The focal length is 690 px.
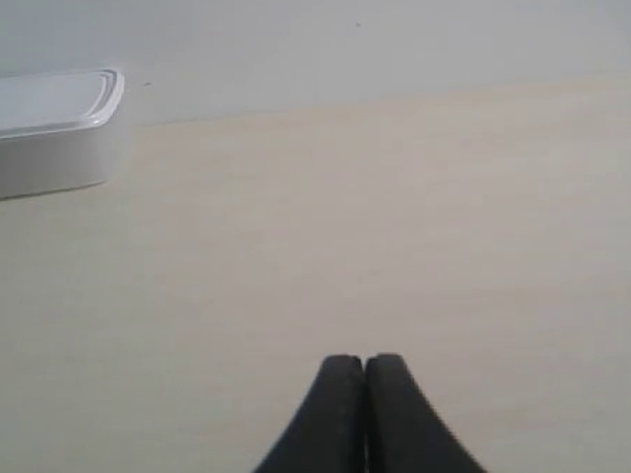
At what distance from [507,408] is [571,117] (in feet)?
1.22

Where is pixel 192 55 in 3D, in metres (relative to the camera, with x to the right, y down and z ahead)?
(-0.119, -0.176, 0.679)

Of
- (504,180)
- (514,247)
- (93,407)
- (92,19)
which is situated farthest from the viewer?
(92,19)

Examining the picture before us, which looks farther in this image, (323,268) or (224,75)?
(224,75)

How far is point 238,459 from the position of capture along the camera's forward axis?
346mm

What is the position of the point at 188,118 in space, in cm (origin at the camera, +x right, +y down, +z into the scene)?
(-13.0, -12.0, 71.5)

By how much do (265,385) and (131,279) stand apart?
5.76 inches

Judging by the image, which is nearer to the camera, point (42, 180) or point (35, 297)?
point (35, 297)

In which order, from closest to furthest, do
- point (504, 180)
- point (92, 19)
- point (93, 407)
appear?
point (93, 407) → point (504, 180) → point (92, 19)

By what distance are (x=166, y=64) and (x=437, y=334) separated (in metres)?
0.42

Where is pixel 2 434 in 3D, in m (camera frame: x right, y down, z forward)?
(-0.161, 0.102, 0.375)

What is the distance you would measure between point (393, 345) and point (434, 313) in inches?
1.50

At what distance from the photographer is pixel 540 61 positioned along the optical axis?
70.2cm

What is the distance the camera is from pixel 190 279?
47.5 centimetres

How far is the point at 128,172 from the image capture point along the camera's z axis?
0.62 m

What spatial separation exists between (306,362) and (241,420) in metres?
0.05

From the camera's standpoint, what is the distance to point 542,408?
351 mm

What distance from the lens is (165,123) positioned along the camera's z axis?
28.11 inches

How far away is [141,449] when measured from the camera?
0.36 metres

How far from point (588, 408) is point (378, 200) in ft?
0.78

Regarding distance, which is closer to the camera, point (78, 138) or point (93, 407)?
point (93, 407)

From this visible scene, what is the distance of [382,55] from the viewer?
2.258ft

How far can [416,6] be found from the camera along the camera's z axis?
2.173 feet
